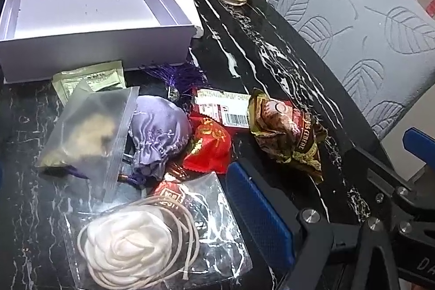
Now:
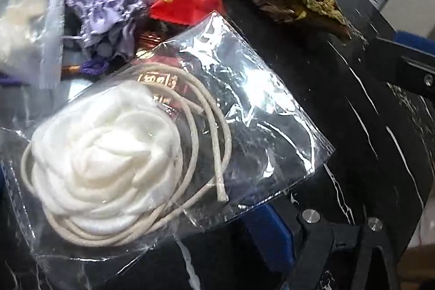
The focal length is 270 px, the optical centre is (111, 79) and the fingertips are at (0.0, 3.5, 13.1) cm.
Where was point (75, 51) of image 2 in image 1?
[127, 163]
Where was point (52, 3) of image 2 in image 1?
[119, 134]
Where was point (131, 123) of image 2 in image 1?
[147, 231]
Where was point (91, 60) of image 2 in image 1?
[136, 174]
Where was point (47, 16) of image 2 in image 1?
[114, 143]
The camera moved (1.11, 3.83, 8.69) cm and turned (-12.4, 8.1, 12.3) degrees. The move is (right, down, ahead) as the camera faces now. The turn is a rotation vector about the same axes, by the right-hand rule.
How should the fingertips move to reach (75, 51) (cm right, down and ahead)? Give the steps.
In image 1: (127, 163)
Lens distortion: too large to triangulate
Depth ≈ 15.4 cm
Right of the camera = (x - centre x) · depth / focal length = (75 - 111) · 15.4 / 270 = -2.1 cm
Down from the camera = (y - centre y) · depth / focal length = (51 - 79) · 15.4 / 270 = -1.6 cm
Offset = (right, down, depth) - fingertips = (-2.1, -1.6, 15.4) - (0.0, 3.5, 13.1) = (-2.1, -5.1, 2.3) cm
Between the fingers? no
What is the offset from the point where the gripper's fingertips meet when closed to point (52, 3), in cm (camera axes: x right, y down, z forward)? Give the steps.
In image 1: (119, 134)
Lens distortion: small
Corrected for the turn = (119, 134) rotated by (12.4, -8.1, -12.3) degrees = (86, 76)
Parallax in y = 76 - 3 = 73 px
Pixels from centre = 76 - 79 = -3 px
Depth = (focal length · move down - pixels from centre · move ahead) / parallax = (270 · 3.83 - (-3) · 8.69) / 73 = (1034.1 - (-26.07)) / 73 = 1060.17 / 73 = 14.5 cm
Right of the camera ≈ -3.3 cm
Down from the camera ≈ -4.3 cm
Offset = (right, down, depth) - fingertips = (-3.3, -4.3, 14.5) - (0.0, 3.5, 13.1) = (-3.3, -7.8, 1.4) cm
Between the fingers? no
